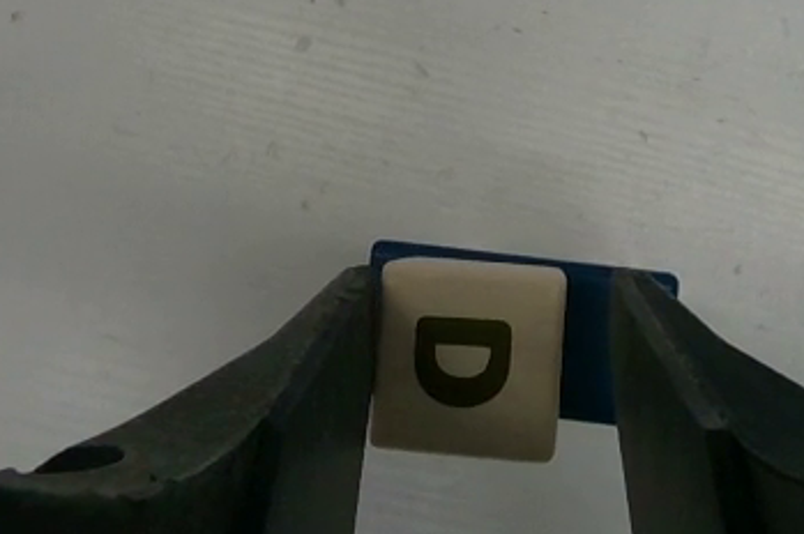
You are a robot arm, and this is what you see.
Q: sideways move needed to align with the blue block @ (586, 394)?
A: right by 1.4 centimetres
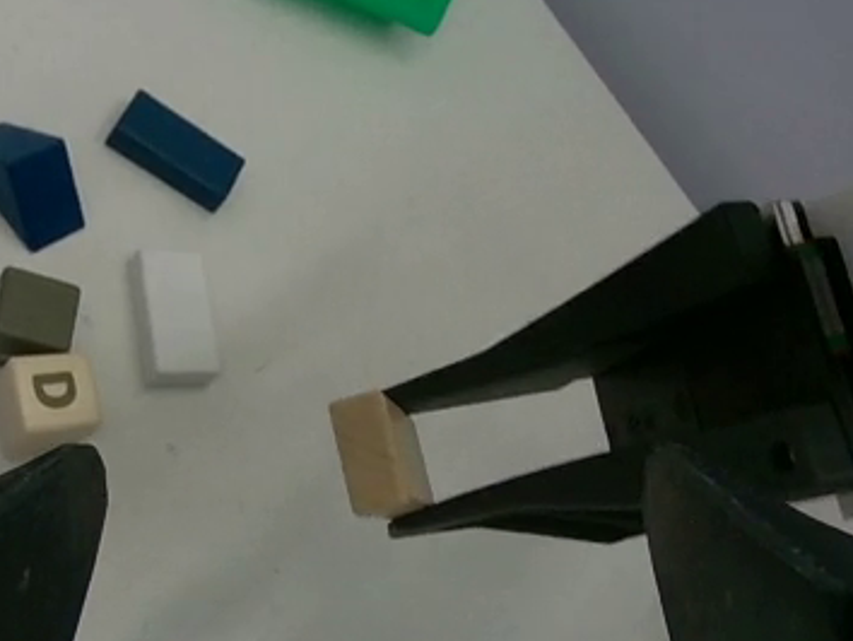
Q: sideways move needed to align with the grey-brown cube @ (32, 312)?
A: left by 13.7 centimetres
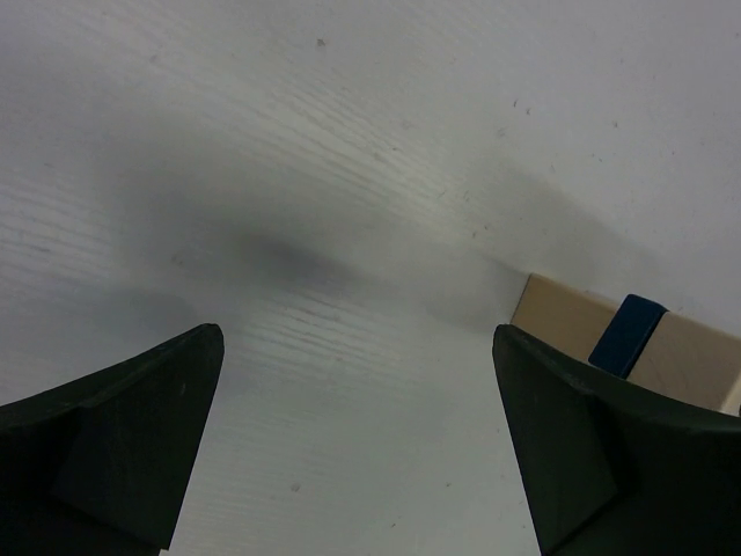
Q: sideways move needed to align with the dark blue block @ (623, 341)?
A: right by 10.7 centimetres
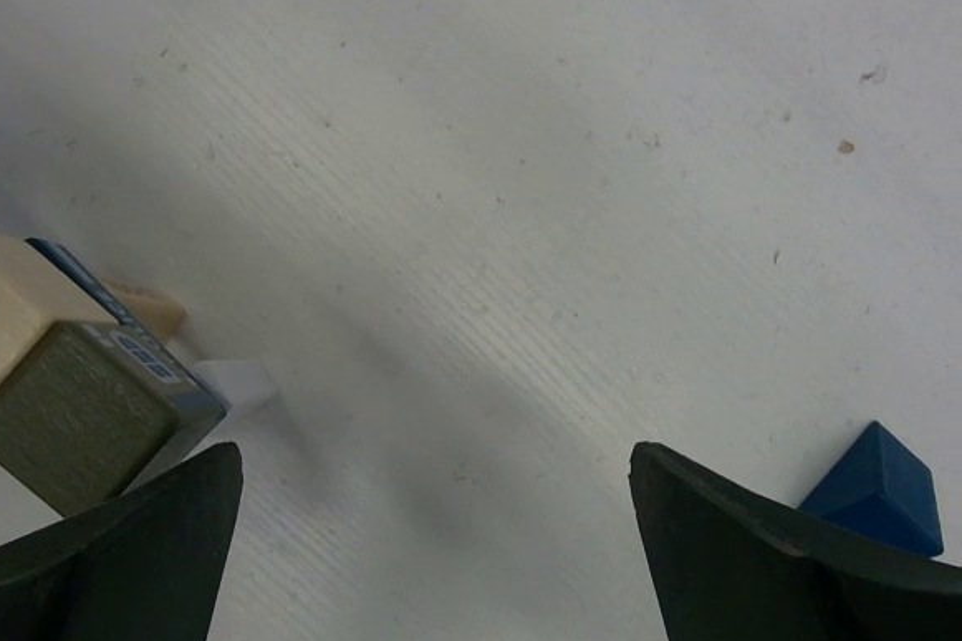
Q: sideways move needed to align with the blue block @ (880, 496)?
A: right by 13.9 centimetres
